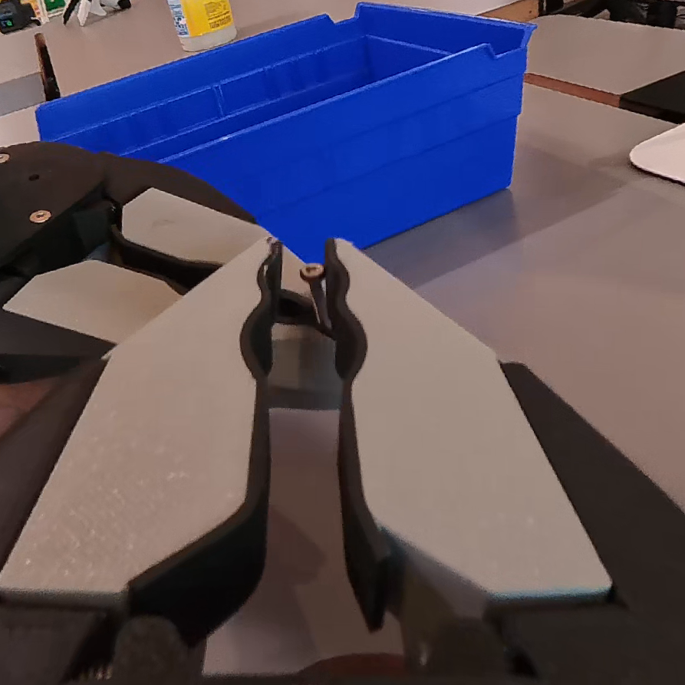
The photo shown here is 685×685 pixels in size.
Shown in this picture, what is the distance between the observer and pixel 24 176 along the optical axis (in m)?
0.186

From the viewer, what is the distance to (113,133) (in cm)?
46.0

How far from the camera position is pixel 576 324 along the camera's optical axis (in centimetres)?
30.4

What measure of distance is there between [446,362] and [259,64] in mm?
462

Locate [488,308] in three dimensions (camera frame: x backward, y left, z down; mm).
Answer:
(-325, -75, -19)

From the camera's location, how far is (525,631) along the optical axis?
0.209 ft

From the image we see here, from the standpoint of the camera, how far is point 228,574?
7.2cm

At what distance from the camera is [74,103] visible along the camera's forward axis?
442mm

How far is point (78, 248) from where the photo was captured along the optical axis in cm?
18.3

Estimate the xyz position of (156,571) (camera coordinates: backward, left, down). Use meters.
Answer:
(-0.066, 0.020, 0.024)

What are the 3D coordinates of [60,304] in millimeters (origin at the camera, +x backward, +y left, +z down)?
(-153, 72, -10)

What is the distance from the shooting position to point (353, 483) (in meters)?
0.077

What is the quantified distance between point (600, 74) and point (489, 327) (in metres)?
0.376

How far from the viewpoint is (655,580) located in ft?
0.226
